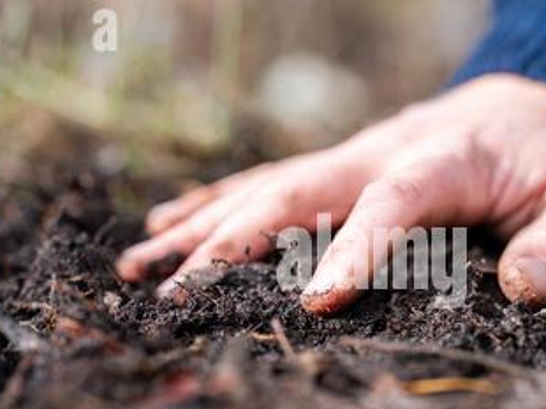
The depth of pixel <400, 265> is 40.3 centimetres.
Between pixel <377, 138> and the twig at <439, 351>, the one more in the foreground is the twig at <439, 351>.
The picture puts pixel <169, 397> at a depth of 30.9 centimetres.
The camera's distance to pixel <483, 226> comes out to 45.9 centimetres.
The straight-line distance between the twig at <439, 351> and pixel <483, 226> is 14.1 centimetres.
